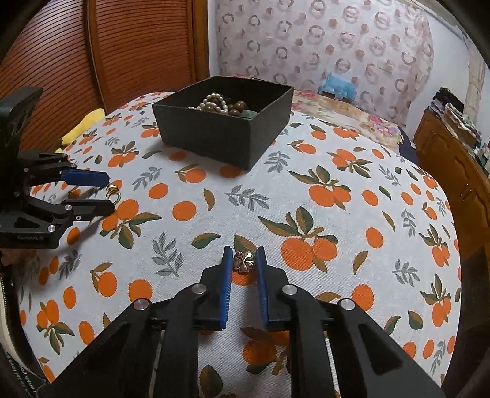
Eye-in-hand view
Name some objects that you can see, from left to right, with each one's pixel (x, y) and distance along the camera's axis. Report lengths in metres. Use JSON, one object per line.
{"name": "pearl bead bracelet", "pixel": [214, 102], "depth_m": 0.207}
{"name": "black box", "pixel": [239, 142], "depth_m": 0.161}
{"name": "blue plastic bag", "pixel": [336, 86], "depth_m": 1.420}

